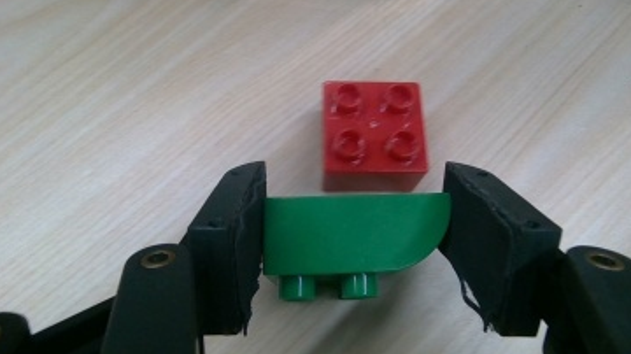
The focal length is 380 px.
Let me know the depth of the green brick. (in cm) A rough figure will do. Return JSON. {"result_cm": 9}
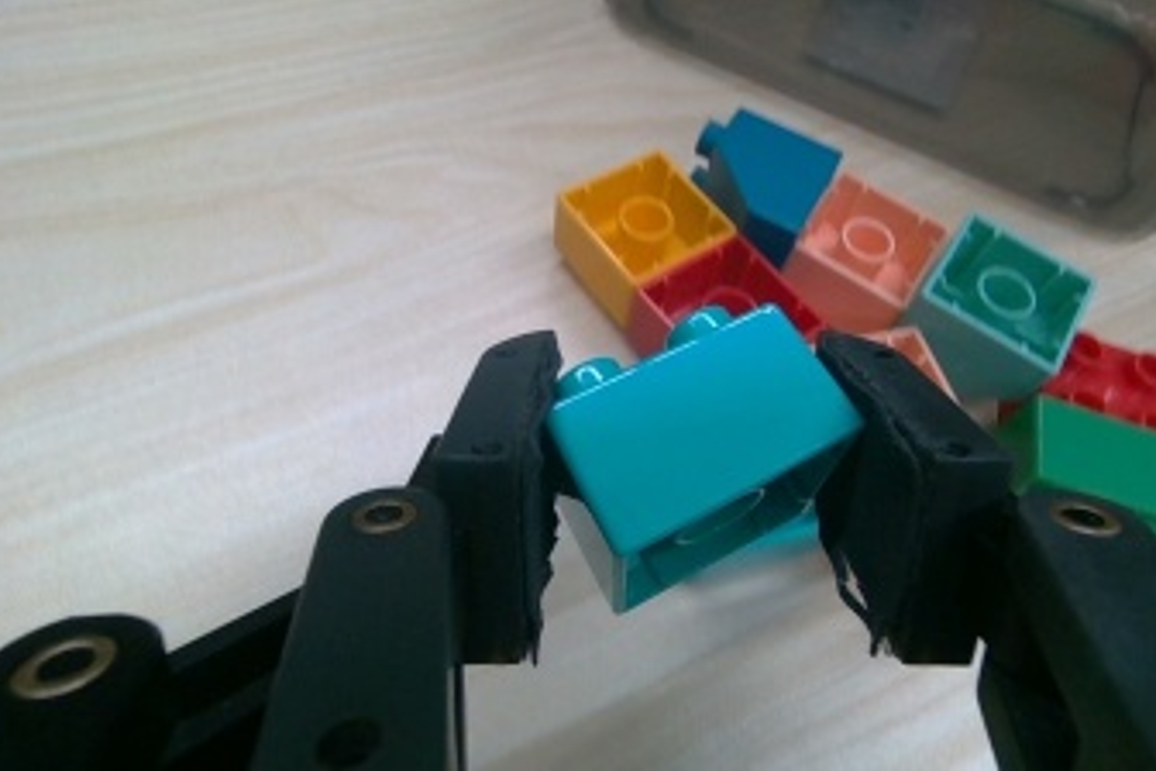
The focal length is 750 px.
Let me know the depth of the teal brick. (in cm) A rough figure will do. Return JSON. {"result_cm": 9}
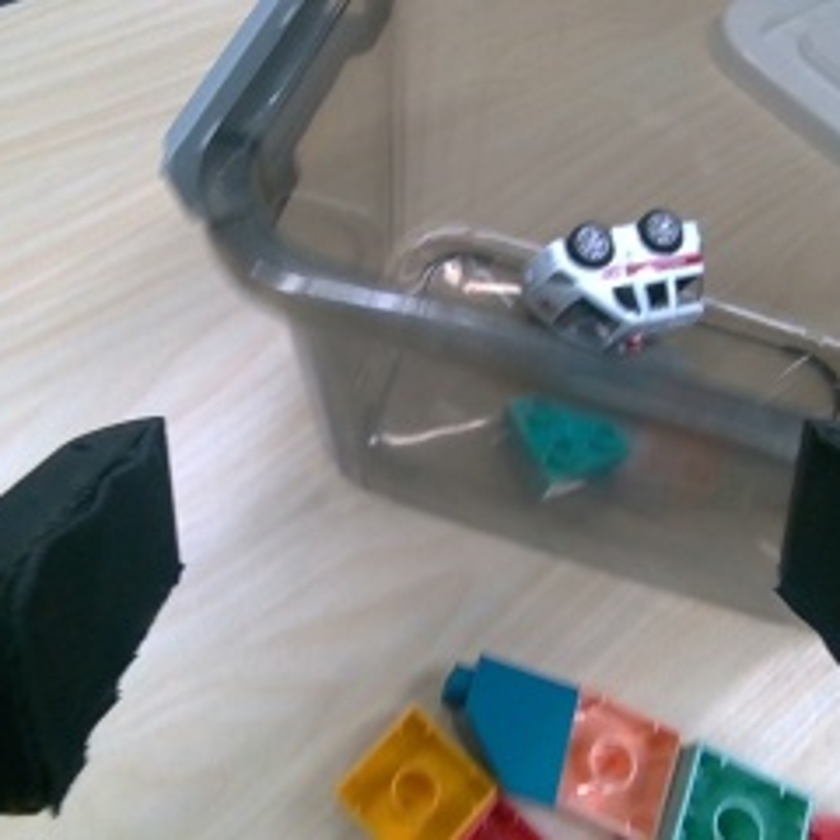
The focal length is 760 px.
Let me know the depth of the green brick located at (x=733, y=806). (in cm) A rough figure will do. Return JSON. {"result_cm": 20}
